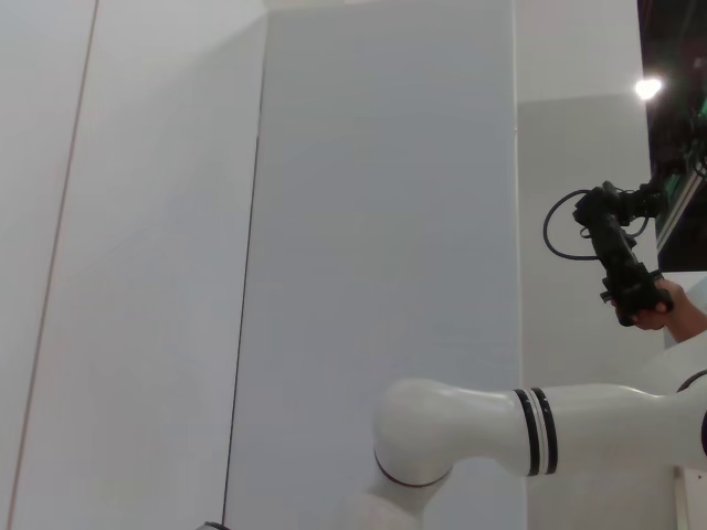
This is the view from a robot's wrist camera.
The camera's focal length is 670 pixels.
Of point (284,372) and point (81,282), the camera is closer to point (81,282).
Of point (546,318) and point (363,383), the shallower in depth is point (363,383).
The image puts point (470,325) at a depth of 0.88 metres.
Taking depth into account, point (546,318) and point (363,383) are 1.07 metres apart.
The depth of point (275,480) is 0.88 metres.
The distance between the lens and point (455,48) is 1.00 metres.
